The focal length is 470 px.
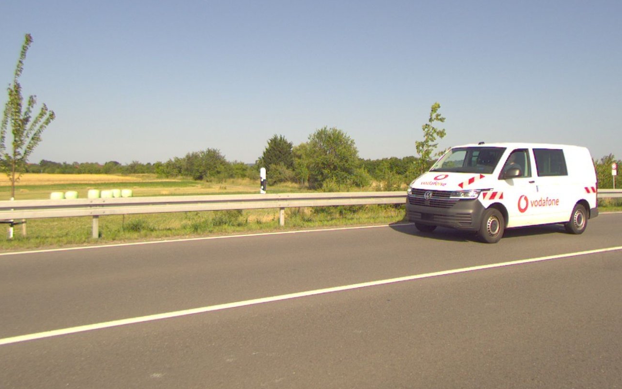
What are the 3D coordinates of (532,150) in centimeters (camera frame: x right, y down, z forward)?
(486, -94, 1068)

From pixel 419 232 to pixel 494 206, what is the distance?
1528 mm

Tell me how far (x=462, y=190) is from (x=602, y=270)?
3.46 metres

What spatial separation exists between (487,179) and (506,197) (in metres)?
0.49

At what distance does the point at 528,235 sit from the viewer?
1007cm

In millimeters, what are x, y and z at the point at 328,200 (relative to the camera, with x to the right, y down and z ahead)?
(408, 142, 11484)

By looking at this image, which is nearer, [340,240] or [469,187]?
[340,240]

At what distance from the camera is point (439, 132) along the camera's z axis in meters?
19.6

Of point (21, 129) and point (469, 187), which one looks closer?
point (469, 187)

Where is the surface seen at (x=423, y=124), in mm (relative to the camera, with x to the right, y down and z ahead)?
(4866, -2953, 20776)

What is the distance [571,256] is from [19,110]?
1234cm

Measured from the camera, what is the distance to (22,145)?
1153cm

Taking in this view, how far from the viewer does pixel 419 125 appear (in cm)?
1992

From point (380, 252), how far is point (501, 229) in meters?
4.15

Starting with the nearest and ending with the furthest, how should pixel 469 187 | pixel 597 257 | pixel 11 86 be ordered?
pixel 597 257
pixel 469 187
pixel 11 86

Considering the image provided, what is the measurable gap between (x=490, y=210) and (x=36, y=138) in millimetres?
10487

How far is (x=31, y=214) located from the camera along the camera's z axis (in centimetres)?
793

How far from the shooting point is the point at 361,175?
247 feet

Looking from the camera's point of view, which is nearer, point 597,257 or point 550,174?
point 597,257

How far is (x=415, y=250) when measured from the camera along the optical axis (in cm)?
807

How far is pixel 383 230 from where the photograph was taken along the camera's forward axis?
408 inches

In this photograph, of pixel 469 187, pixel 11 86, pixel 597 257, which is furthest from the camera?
pixel 11 86

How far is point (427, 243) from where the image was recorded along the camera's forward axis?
339 inches
